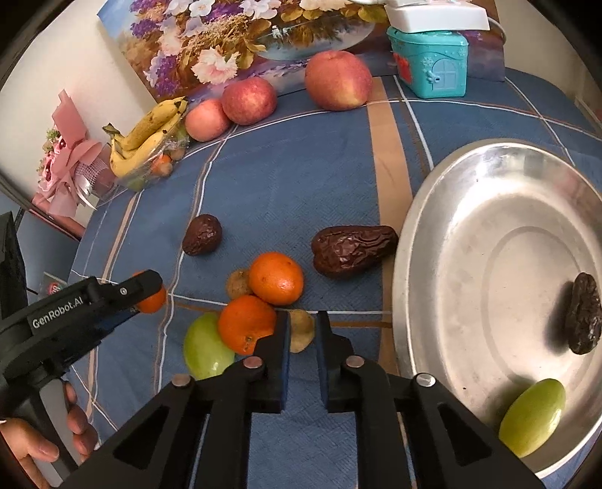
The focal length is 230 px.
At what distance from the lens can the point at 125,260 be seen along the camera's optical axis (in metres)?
0.277

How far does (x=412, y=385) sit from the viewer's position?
2.56 inches

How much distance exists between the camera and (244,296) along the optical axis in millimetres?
144

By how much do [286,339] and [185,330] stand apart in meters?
0.135

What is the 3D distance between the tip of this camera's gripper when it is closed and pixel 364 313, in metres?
0.039

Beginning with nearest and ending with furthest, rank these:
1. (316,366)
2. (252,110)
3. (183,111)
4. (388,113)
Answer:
(316,366) → (388,113) → (252,110) → (183,111)

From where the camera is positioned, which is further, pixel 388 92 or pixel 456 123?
pixel 388 92

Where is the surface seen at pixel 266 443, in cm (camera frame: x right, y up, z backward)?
(-2.3, -12.9, -12.1)

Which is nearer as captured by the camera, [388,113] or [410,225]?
[410,225]

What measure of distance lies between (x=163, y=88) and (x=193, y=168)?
201 millimetres

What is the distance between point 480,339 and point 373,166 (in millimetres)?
147

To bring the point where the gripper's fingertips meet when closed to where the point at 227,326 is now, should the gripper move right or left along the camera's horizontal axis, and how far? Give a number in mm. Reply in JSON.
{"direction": "left", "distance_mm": 46}

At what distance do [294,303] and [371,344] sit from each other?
58 millimetres

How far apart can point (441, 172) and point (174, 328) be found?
24.9 centimetres

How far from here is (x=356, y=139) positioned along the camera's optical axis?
18.6cm

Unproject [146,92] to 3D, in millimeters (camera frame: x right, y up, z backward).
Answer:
(-342, 370, -327)

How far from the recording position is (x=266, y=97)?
0.796 ft

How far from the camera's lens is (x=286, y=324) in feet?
0.347

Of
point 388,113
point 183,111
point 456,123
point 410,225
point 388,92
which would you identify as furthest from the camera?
point 183,111

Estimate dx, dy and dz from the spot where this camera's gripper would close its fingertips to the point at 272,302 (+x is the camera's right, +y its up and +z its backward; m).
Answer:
(-0.018, 0.009, -0.012)

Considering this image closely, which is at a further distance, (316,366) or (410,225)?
(316,366)

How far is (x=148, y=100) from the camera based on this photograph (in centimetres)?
34.8

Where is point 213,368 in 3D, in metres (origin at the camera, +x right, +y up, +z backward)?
(-0.057, -0.073, -0.133)

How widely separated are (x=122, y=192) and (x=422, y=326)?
2.011 feet

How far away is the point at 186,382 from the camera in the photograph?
6.2 cm

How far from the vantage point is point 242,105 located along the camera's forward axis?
0.241m

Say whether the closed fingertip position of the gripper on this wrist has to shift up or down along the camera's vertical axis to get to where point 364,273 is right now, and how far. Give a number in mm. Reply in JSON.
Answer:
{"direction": "up", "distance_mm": 27}
